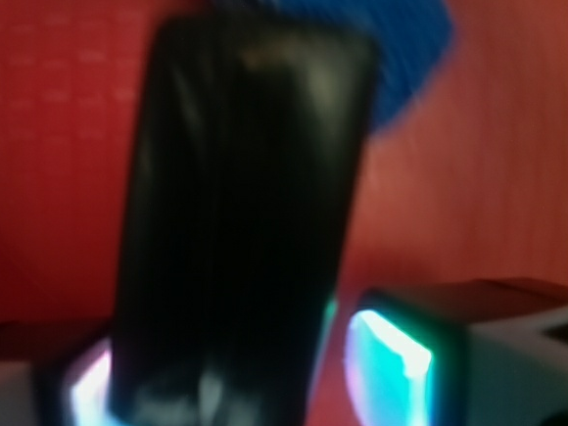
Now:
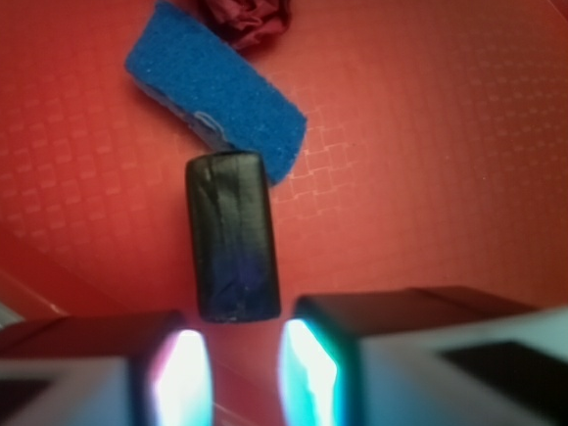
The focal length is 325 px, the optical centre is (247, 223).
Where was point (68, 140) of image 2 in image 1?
out of view
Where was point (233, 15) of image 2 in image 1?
out of view
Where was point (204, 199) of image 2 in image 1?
moved
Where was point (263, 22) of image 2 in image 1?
out of view
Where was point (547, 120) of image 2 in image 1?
out of view
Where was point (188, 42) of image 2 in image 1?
out of view
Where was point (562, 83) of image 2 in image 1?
out of view
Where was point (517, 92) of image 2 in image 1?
out of view
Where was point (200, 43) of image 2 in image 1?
out of view
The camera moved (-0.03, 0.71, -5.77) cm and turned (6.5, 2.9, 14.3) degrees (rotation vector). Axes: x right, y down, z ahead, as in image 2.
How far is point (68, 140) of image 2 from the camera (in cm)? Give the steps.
Same point in image 1: out of view, so can't triangulate
Depth by eye ≈ 12.1 cm
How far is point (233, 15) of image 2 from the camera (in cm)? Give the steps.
Same point in image 1: out of view, so can't triangulate
Depth by eye ≈ 10.5 cm
